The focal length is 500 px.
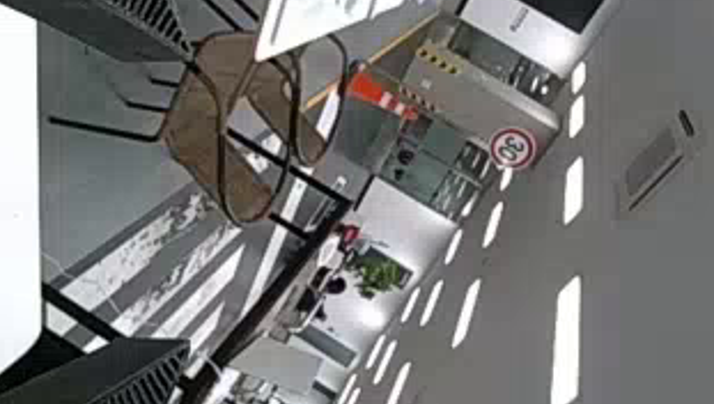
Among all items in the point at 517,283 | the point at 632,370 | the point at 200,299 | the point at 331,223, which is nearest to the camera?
the point at 331,223

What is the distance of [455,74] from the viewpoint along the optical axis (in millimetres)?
8138

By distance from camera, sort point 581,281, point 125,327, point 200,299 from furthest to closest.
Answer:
point 200,299
point 581,281
point 125,327

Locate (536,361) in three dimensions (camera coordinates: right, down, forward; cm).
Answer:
(147.1, 131.2, 402.4)

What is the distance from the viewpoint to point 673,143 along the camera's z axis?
12.254 feet

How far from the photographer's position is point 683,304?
2677mm

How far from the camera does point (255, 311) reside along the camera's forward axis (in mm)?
1662

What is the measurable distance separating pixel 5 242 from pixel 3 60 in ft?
0.832

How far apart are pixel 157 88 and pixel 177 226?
1.238 meters

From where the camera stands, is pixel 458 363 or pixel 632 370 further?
pixel 458 363

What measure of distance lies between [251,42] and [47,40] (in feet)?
1.968

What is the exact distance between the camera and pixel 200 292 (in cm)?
443.1

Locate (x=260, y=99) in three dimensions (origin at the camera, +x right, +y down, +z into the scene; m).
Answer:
(-0.395, -0.421, 2.056)

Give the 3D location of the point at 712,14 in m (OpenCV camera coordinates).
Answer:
(3.397, -1.790, 4.584)

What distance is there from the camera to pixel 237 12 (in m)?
2.357

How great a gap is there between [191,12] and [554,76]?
29.372 feet

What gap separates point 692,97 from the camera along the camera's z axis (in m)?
4.006

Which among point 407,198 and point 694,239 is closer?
point 694,239

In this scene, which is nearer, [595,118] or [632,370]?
[632,370]

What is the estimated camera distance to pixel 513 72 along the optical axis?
977.8 cm

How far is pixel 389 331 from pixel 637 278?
788.3cm

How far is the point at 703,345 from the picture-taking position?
7.753 ft

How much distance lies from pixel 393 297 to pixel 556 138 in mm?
4897
